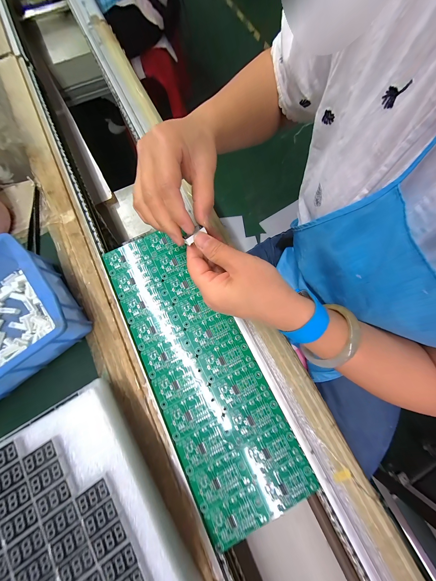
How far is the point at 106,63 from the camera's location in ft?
1.19

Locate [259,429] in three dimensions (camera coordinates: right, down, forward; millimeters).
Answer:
(48, 160, 226)

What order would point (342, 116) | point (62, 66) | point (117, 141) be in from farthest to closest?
1. point (117, 141)
2. point (62, 66)
3. point (342, 116)

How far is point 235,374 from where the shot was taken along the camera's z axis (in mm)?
239

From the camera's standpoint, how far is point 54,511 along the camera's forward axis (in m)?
0.14

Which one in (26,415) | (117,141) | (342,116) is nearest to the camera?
(342,116)

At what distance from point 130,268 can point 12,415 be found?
8.57 inches

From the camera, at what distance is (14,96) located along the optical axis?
345 mm

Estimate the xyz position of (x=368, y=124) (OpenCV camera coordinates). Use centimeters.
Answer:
(13.2, -14.7, 17.2)

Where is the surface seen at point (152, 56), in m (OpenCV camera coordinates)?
(-0.281, -1.001, 0.834)

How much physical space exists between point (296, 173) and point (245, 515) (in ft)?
4.42

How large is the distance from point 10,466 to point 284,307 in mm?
251

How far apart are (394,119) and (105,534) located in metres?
0.39

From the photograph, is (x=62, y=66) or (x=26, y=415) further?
(x=62, y=66)

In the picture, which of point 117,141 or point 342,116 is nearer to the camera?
point 342,116

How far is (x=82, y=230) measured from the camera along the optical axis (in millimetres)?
280

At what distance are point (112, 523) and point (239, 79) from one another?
46.8 centimetres

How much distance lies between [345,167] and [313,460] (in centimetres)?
31.6

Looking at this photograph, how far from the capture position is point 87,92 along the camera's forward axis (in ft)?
1.98

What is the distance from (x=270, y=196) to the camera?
45.26 inches

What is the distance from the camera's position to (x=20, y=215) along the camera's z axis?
28.6cm

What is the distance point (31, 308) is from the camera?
9.31 inches

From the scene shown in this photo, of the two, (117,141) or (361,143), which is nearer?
(361,143)
